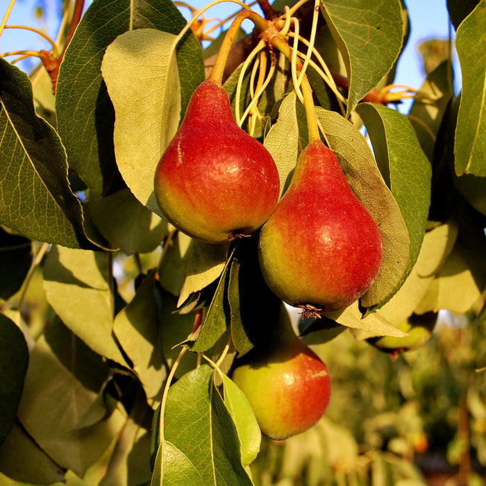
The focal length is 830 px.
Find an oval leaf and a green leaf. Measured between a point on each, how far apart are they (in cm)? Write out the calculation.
Oval leaf: at (400, 168), depth ≈ 47.0 cm
Green leaf: at (373, 203), depth ≈ 42.9 cm
Gap in the image plane ≈ 3.1 cm
Depth gap = 47.0 - 42.9 = 4.1 cm
Distance = √(gap in the image plane² + depth gap²) = √(3.1² + 4.1²) = 5.1 cm
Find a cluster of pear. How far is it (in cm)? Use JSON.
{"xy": [288, 248], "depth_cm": 39.1}
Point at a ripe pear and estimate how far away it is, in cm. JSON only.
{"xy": [319, 239], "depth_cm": 38.7}
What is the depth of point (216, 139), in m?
0.393
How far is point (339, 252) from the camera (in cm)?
38.6
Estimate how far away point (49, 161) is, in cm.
46.5
